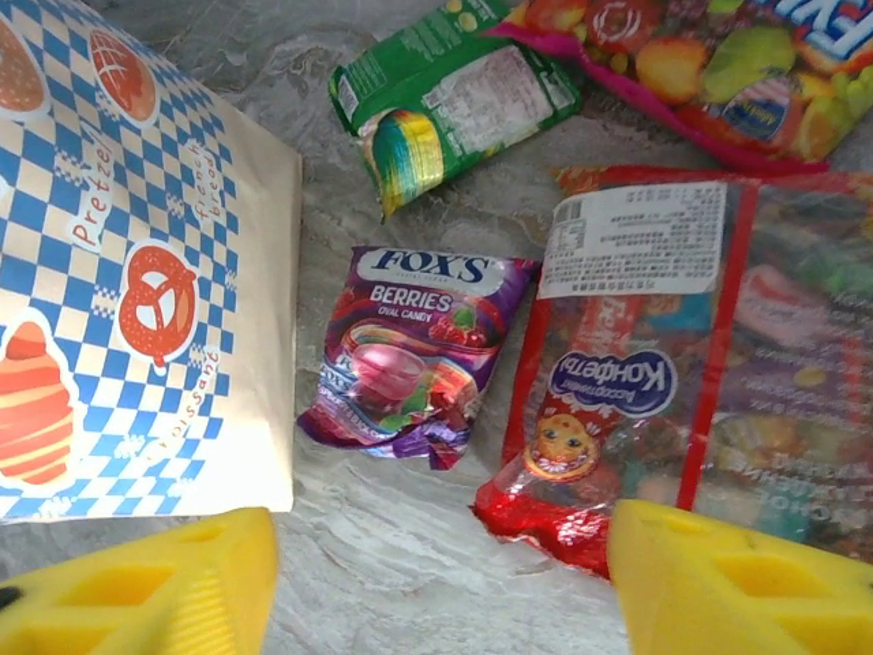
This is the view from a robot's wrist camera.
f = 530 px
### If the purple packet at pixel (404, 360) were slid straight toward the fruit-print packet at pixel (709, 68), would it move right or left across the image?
right

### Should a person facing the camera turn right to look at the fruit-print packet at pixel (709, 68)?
no

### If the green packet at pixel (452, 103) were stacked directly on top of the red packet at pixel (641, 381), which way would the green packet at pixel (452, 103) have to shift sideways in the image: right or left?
right

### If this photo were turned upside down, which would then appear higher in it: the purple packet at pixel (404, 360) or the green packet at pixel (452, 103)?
the purple packet

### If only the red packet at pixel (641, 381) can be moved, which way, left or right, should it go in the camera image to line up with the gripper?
left

